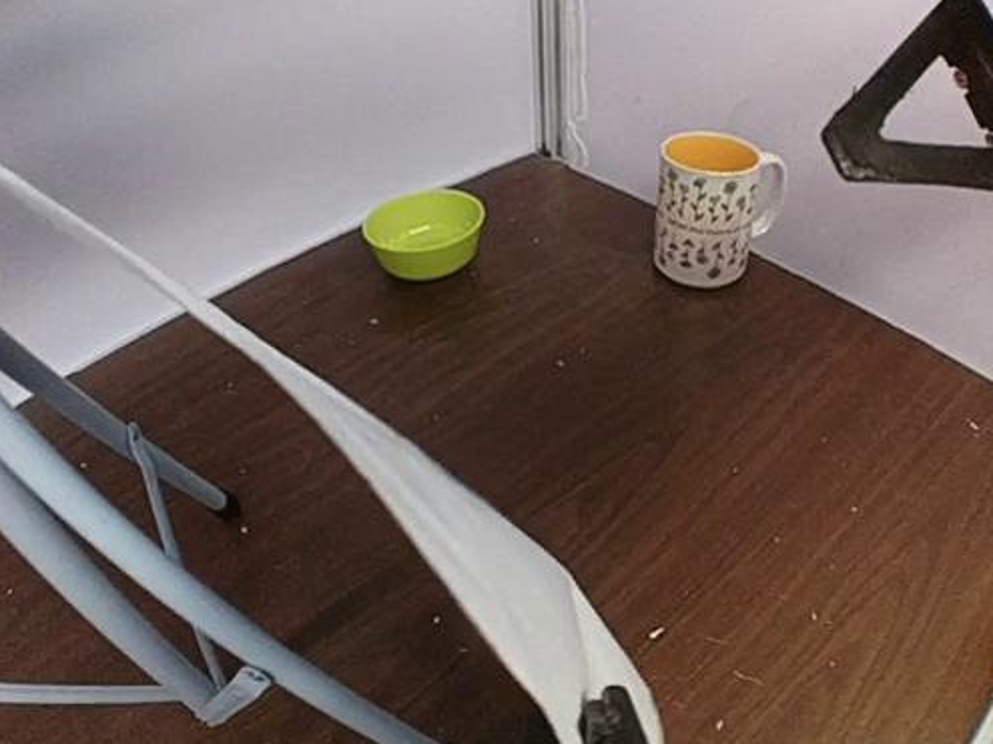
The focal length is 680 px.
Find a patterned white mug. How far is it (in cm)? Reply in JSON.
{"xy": [717, 197], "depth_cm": 53.3}
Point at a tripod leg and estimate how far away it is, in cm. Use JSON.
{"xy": [75, 402], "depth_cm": 23.3}
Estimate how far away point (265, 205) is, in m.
0.630
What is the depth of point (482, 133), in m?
0.788
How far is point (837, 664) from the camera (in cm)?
33.7
